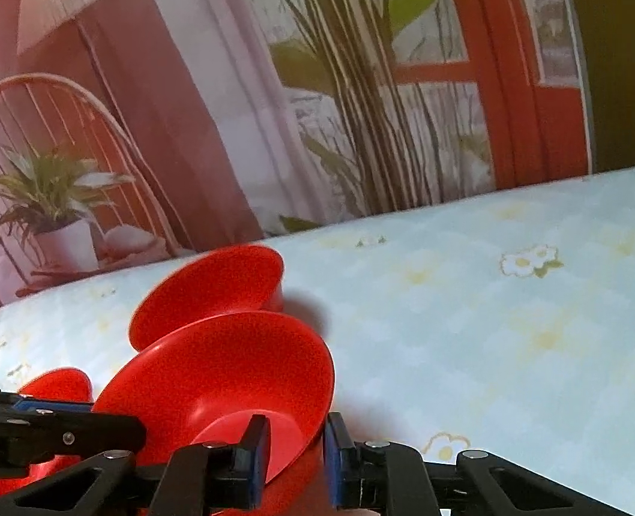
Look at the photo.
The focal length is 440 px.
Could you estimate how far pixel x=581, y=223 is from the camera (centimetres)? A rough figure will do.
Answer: 31 cm
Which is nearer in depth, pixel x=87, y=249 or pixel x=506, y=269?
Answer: pixel x=506, y=269
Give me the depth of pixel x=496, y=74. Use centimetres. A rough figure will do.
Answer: 38 cm
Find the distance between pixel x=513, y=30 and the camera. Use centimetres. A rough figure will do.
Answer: 35 cm
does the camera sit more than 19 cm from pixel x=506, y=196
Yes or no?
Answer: yes
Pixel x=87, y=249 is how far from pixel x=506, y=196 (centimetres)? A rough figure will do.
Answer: 59 cm
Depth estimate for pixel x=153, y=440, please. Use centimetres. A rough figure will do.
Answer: 18 cm
